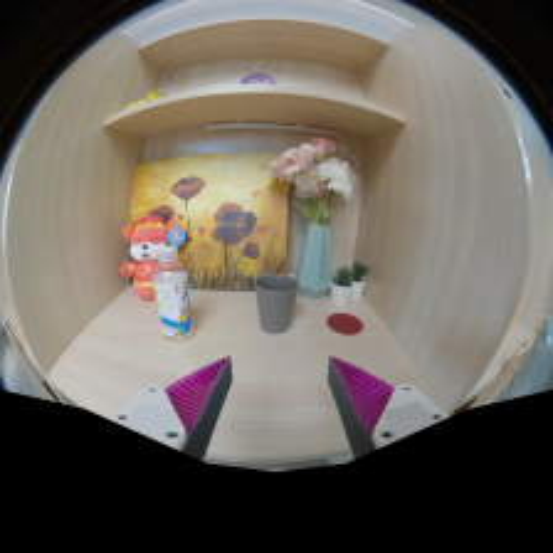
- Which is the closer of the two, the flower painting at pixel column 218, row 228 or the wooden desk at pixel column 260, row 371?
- The wooden desk.
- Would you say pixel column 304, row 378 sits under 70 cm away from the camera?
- Yes.
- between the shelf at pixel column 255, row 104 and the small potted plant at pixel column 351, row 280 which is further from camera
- The small potted plant.
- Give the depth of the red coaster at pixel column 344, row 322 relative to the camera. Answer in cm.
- About 48.8 cm.
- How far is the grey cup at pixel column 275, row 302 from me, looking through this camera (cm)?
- About 39.9 cm.
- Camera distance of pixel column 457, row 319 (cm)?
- About 24.5 cm.
